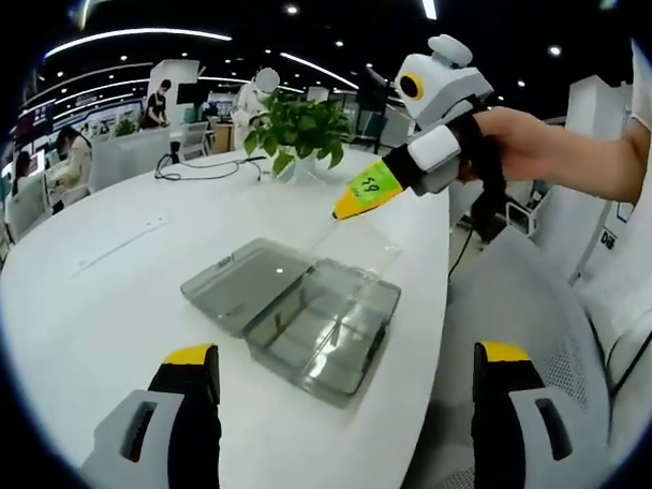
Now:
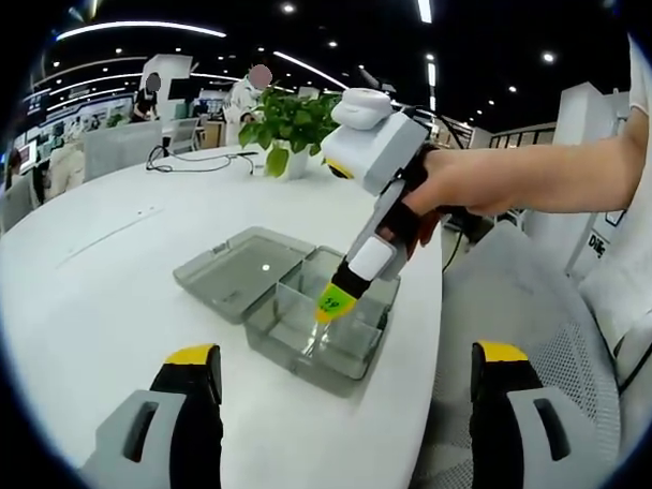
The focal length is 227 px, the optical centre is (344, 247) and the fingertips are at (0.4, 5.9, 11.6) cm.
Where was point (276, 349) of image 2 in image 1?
[276, 362]
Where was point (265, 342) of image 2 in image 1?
[266, 355]
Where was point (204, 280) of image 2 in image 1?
[209, 294]
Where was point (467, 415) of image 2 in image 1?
[466, 419]
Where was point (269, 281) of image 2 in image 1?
[272, 294]
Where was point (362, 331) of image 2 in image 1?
[361, 344]
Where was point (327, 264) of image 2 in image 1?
[328, 276]
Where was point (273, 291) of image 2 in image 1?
[276, 304]
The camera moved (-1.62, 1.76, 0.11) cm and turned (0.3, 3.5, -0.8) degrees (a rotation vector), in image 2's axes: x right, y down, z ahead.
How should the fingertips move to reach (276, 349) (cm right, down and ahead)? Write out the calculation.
In image 1: (276, 362)
Lens distortion: too large to triangulate
Depth by eye ≈ 16.8 cm
Right of the camera ≈ -5.6 cm
Down from the camera ≈ 8.4 cm
From the fingertips = (right, down, depth) - fingertips = (-5.6, 8.4, 16.8) - (0.4, 5.9, 11.6) = (-6.0, 2.5, 5.2) cm
Between the fingers? no
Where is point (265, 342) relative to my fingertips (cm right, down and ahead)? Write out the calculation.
In image 1: (266, 355)
Lens distortion: too large to triangulate
Depth by eye ≈ 17.1 cm
Right of the camera ≈ -6.6 cm
Down from the camera ≈ 8.0 cm
From the fingertips = (right, down, depth) - fingertips = (-6.6, 8.0, 17.1) - (0.4, 5.9, 11.6) = (-7.0, 2.1, 5.5) cm
Between the fingers? no
